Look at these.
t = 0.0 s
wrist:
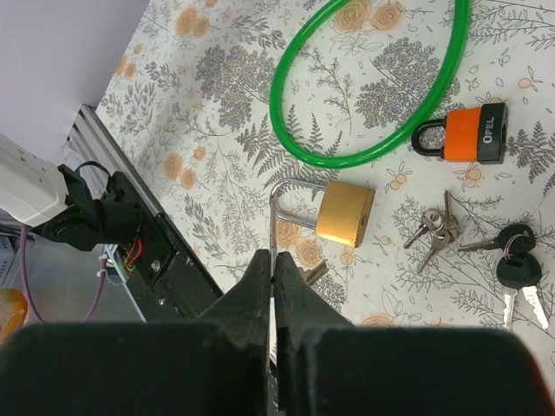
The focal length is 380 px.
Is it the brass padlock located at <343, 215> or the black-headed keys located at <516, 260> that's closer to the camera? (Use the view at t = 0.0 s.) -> black-headed keys
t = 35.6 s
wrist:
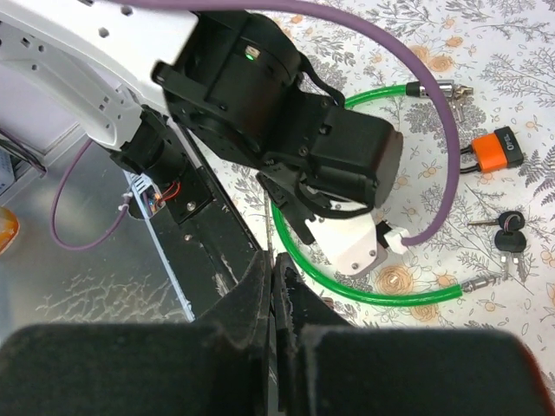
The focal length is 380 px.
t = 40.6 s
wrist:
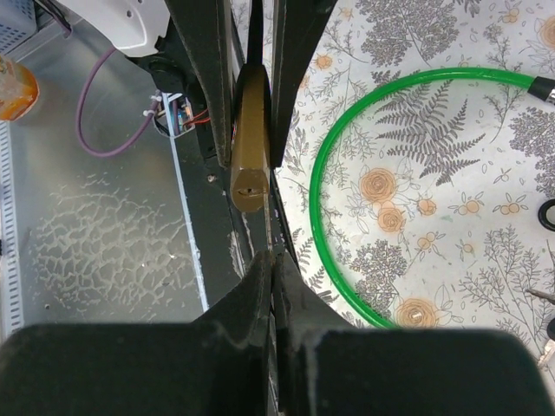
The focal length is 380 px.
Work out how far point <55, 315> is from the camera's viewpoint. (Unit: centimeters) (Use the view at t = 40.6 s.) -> 56.8
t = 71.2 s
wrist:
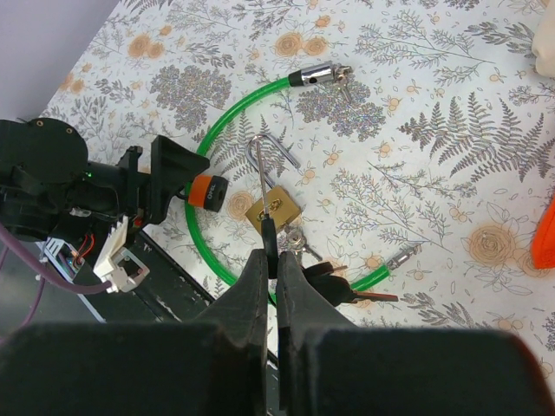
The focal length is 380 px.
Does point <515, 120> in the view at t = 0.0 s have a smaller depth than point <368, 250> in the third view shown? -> yes
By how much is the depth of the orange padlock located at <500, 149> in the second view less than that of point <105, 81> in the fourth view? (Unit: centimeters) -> 23.1
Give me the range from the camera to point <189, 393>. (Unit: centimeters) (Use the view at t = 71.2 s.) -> 3.1
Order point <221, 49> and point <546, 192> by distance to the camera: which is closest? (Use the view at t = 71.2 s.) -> point <546, 192>
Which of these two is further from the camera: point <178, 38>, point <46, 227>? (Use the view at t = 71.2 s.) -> point <178, 38>
